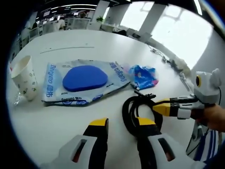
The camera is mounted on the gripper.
Question: Would the pouch @ (142, 76) be more than 40 cm from the camera in this shot? Write 1 for yes and 0 for no.
Answer: 0

Question: Report the depth value at the coil @ (140, 109). I need it in centimeters. Number only.
Answer: 17.1

Question: Give me the direct distance from the pouch @ (142, 76) to the point at (80, 106). I need it in centimeters. Number only.
Answer: 20.9

Question: So how far is the point at (110, 140) from the coil @ (140, 109) (centimeters)? Number only.
Answer: 10.1

Question: Where along the depth axis is the point at (96, 81), counting from the camera (centimeters)? Number only.
Answer: 16.3

Question: Please tell me the depth of the point at (162, 130) as seen from the camera. I need it in centimeters. Number only.
Answer: 14.7

Question: How long would a straight line from the point at (79, 53) to the point at (121, 59) be (centimeters)? Number only.
Answer: 18.0

